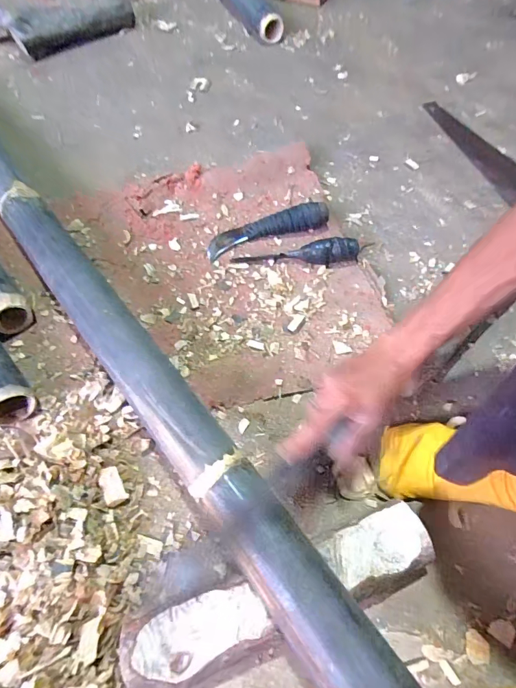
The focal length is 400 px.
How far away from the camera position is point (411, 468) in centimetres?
46.4

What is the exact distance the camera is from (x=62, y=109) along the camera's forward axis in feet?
2.841

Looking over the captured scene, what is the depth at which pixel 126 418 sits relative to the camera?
1.677 ft

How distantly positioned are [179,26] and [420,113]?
2.220 ft

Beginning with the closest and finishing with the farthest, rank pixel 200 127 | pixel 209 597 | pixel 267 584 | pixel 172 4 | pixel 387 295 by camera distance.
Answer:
pixel 267 584 → pixel 209 597 → pixel 387 295 → pixel 200 127 → pixel 172 4

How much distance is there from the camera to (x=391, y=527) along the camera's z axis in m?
0.408

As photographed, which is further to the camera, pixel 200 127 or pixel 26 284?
pixel 200 127

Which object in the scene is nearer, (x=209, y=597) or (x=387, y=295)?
(x=209, y=597)

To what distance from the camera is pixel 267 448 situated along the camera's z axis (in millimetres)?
505

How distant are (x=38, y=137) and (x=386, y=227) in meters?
0.707

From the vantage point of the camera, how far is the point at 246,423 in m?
0.520

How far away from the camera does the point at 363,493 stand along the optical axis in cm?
46.9

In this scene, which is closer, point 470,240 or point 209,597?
point 209,597

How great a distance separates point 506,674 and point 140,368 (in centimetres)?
48.4

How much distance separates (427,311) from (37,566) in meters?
0.463

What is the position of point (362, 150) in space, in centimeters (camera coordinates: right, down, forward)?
(19.6, -36.1, 75.5)

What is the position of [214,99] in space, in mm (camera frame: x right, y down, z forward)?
(-93, -529, 882)

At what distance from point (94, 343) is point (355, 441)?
0.320m

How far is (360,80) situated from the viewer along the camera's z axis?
35.13 inches

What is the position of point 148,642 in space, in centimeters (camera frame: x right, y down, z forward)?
(-9.9, 27.0, 35.9)

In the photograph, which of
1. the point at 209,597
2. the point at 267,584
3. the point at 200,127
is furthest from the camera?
the point at 200,127

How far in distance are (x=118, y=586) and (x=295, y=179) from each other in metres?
0.661

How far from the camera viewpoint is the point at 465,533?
44.9 centimetres
